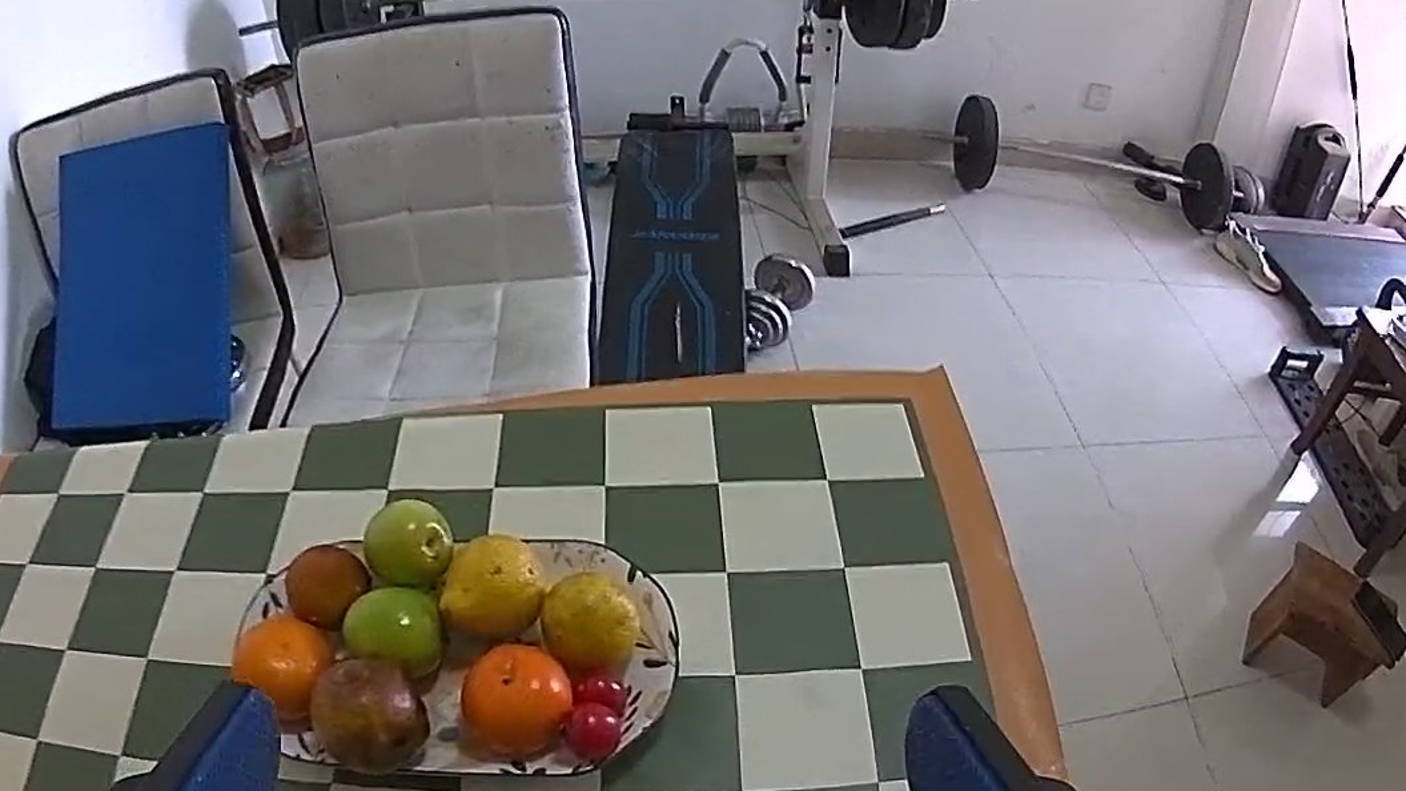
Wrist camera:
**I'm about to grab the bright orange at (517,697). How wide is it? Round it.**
about 6 cm

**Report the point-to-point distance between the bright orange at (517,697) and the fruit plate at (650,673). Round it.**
about 9 cm

